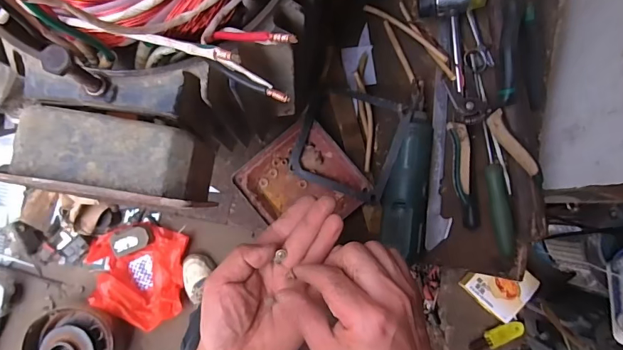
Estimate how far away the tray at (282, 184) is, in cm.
49.6
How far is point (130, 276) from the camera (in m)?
1.24
